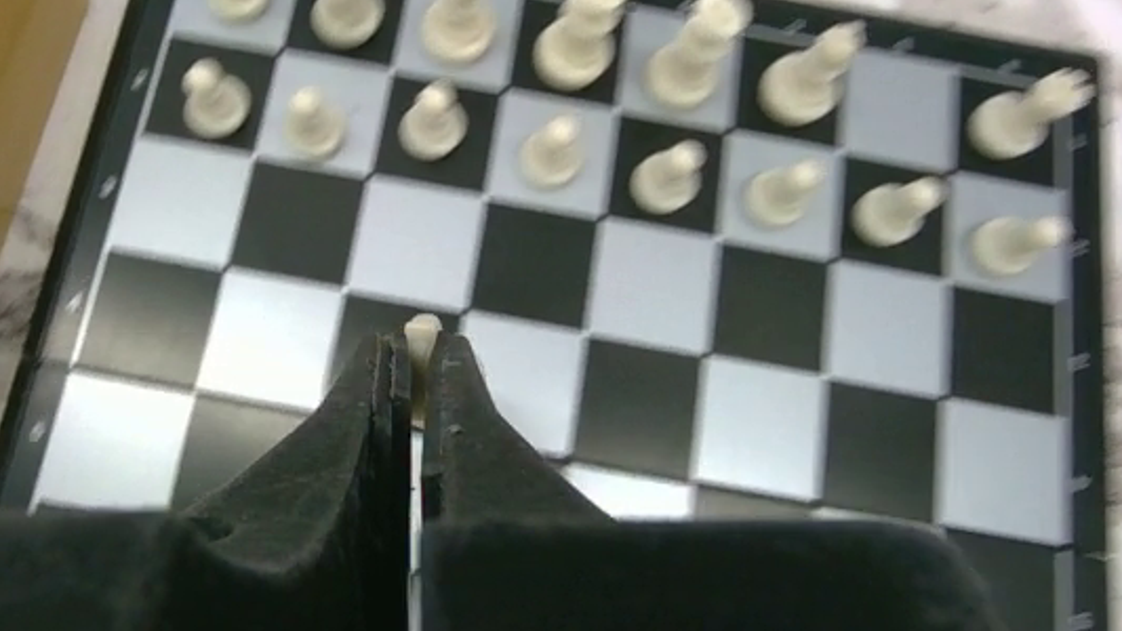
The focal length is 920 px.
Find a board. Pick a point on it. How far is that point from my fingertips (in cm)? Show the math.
Where the fingertips would meet: at (423, 353), depth ≈ 14.9 cm
Board: at (750, 373), depth ≈ 23.6 cm
Ahead = object depth − fingertip depth = 23.6 − 14.9 = 8.7 cm
Right of the fingertips ≈ 8.1 cm
Down from the fingertips ≈ 1.6 cm
Distance = √(ahead² + right² + down²) = √(8.7² + 8.1² + 1.6²) = 12.0 cm
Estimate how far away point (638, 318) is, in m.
0.239
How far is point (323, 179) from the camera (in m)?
0.246
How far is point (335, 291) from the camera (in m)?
0.238
